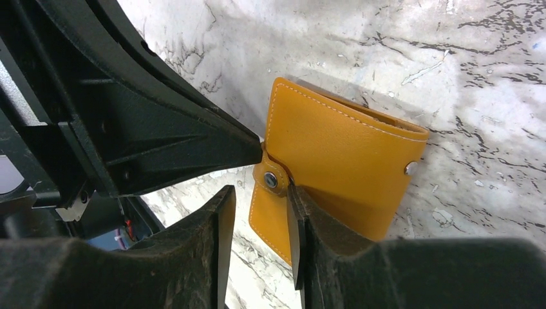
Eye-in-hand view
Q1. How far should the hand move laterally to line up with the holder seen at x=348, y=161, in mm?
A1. Right by 40mm

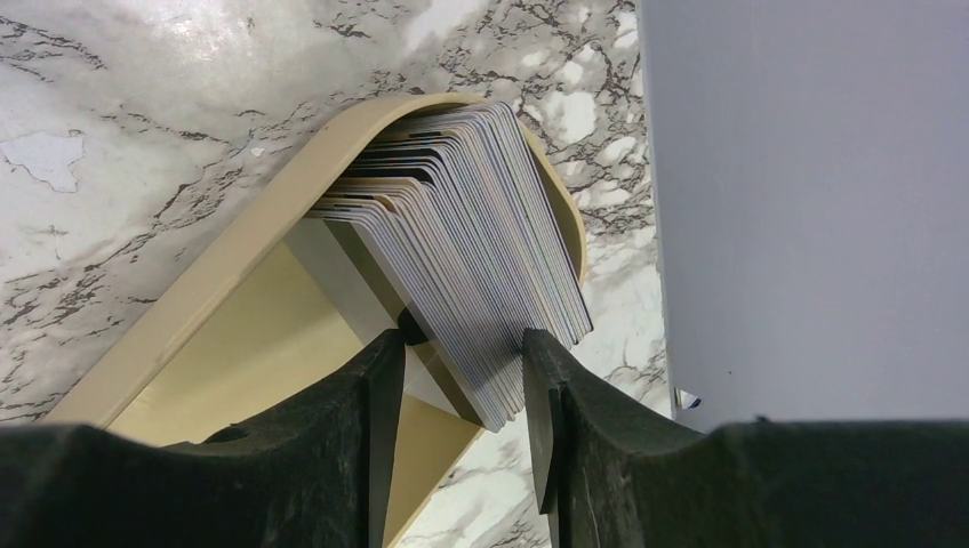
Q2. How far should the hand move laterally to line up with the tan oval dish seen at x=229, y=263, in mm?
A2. Left by 57mm

